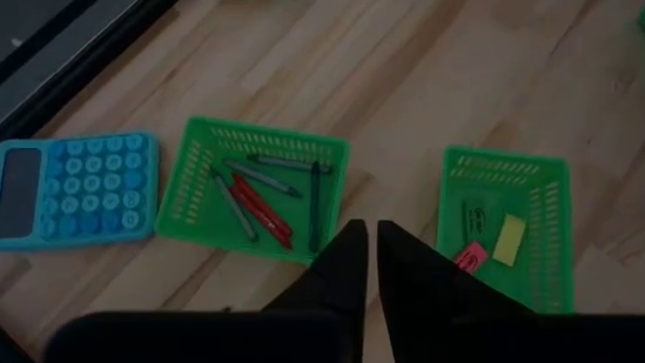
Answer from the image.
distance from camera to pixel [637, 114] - 16 in
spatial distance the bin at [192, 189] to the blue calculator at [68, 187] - 5 in
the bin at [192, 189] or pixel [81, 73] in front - the bin at [192, 189]
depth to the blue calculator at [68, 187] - 15 in
